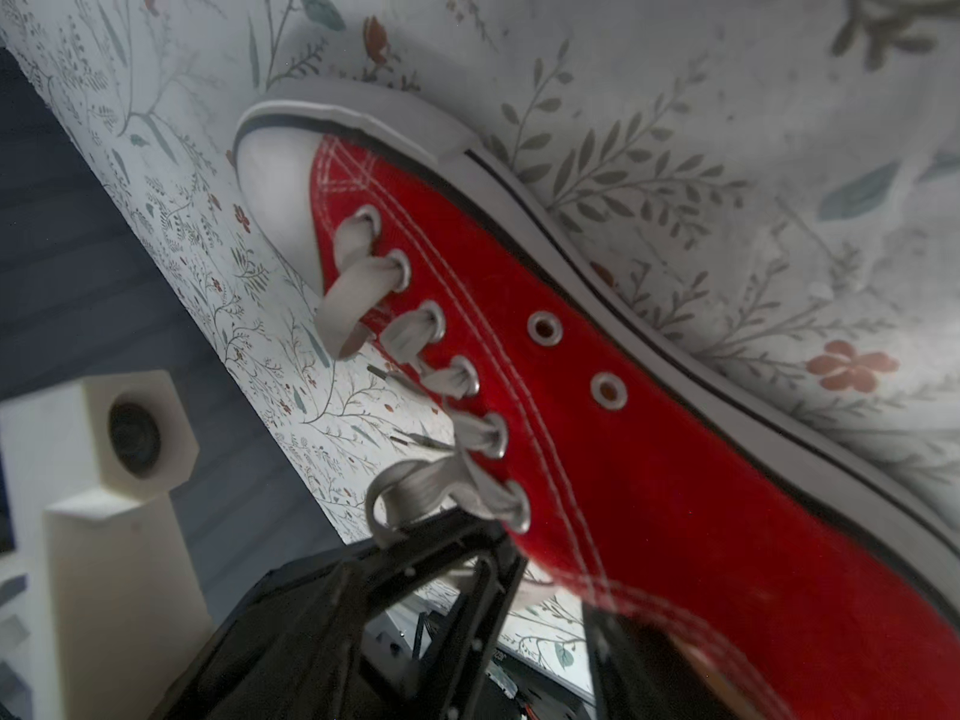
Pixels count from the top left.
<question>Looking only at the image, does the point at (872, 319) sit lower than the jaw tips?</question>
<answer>no</answer>
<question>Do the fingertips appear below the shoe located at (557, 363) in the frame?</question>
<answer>yes</answer>
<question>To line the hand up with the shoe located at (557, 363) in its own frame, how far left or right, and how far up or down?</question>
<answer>right by 1.7 cm / up by 4.5 cm</answer>
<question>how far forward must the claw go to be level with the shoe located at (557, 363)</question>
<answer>1.8 cm</answer>
